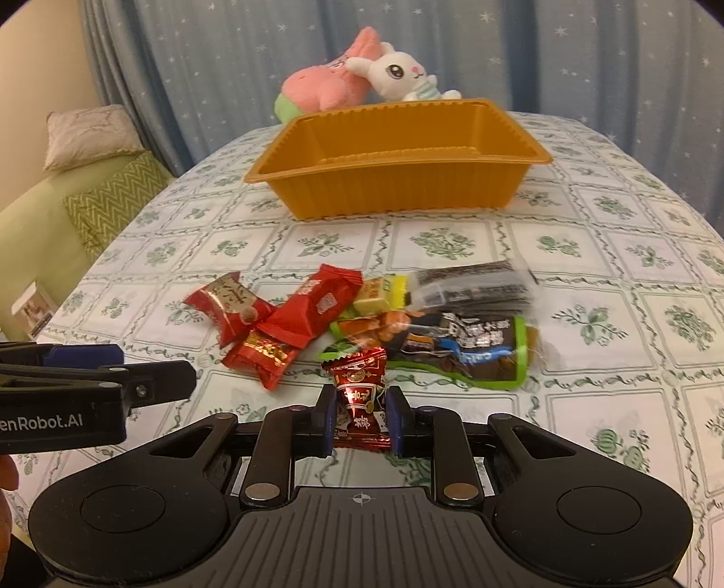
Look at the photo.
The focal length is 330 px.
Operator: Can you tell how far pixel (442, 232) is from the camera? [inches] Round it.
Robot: 11 in or so.
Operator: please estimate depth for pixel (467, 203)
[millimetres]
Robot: Around 298 mm.
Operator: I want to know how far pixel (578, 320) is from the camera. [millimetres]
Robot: About 189 mm.
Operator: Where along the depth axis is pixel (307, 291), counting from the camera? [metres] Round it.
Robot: I'd estimate 0.20 m.
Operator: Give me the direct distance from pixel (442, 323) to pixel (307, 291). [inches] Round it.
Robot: The distance is about 3 in.
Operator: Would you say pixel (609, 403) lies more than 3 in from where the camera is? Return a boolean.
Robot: True
